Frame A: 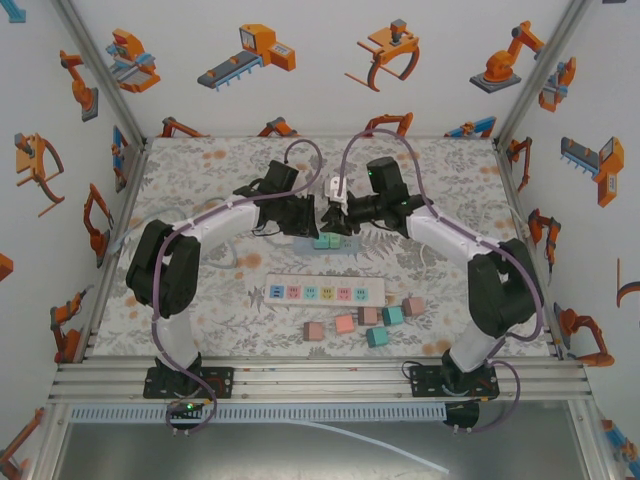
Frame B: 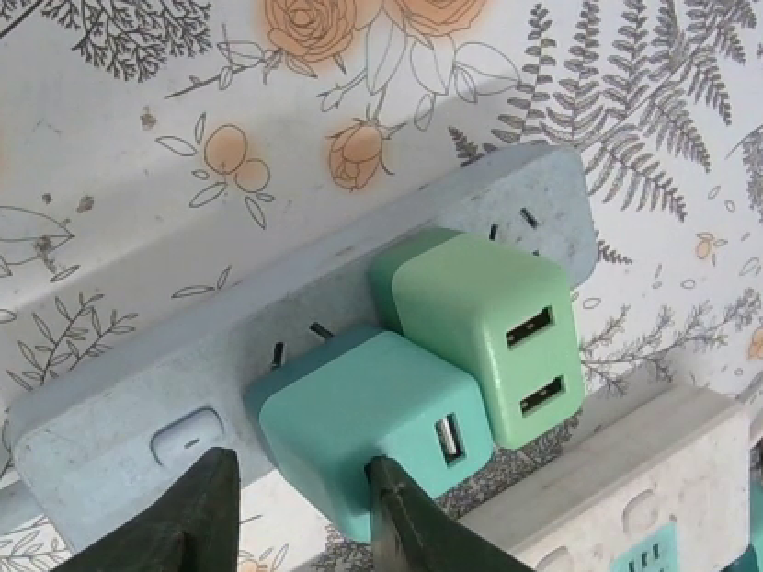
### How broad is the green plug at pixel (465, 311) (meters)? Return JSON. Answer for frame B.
{"value_m": 0.031}

